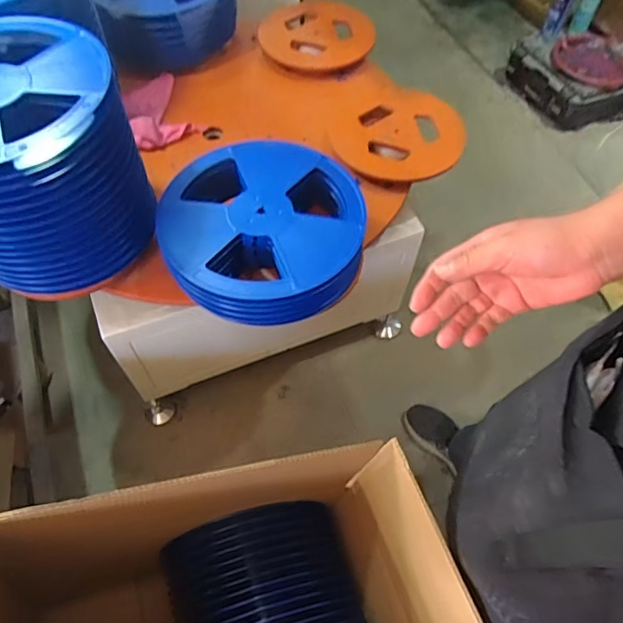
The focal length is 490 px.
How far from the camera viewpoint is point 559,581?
15.75 inches

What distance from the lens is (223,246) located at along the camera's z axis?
0.743m

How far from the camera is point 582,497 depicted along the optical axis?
378 mm

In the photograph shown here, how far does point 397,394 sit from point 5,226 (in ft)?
3.256

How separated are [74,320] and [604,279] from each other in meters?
1.269

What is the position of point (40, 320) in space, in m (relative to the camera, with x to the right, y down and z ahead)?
(-0.726, 0.031, 1.288)

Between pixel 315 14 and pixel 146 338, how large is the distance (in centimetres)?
94.2

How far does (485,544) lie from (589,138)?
1926mm

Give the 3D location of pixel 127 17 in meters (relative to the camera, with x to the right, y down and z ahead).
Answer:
(-0.392, -0.610, 1.095)

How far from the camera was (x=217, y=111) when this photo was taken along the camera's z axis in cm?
117.3

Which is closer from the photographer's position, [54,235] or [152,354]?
[54,235]

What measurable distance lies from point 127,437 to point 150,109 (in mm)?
789

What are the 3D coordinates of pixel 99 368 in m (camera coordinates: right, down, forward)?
(-0.599, 0.166, 1.352)

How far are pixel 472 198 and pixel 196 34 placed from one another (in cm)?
111.0

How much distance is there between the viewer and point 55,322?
1.302 m

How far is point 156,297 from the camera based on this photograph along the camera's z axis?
86.9cm

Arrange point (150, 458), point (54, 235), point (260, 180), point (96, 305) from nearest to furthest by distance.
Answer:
point (54, 235) < point (260, 180) < point (96, 305) < point (150, 458)

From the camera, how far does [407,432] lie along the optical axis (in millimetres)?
1268

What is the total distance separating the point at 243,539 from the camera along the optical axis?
765 millimetres

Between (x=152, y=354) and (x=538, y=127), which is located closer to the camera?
(x=152, y=354)

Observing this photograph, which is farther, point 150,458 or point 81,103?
point 150,458

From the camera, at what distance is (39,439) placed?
1203 mm

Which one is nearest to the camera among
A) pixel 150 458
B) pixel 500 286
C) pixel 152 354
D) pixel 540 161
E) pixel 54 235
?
pixel 500 286
